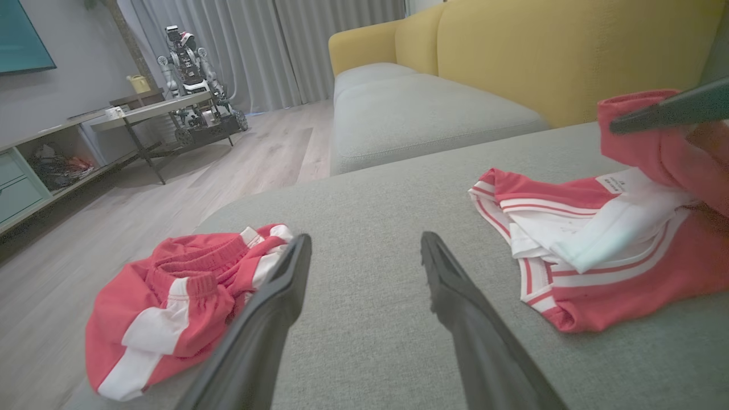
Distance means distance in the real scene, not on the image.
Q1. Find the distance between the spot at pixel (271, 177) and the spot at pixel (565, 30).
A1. 138 cm

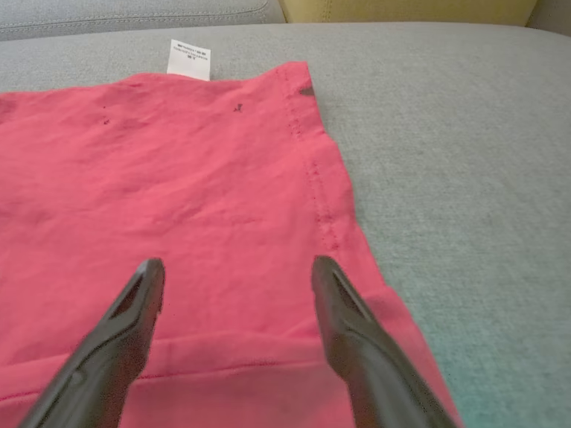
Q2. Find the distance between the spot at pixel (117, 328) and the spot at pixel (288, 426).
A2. 6 cm

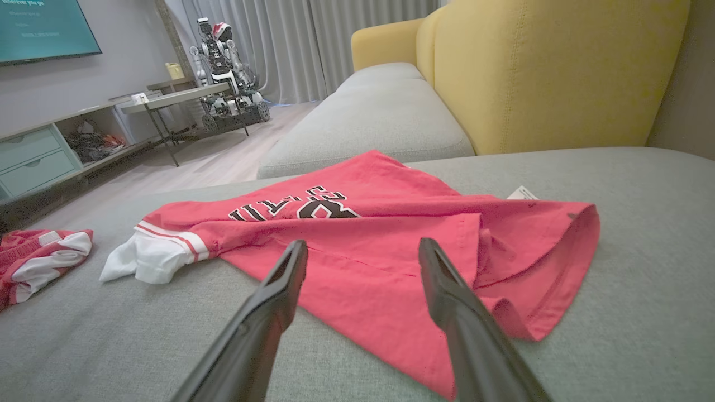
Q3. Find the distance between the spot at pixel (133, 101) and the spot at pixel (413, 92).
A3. 197 cm

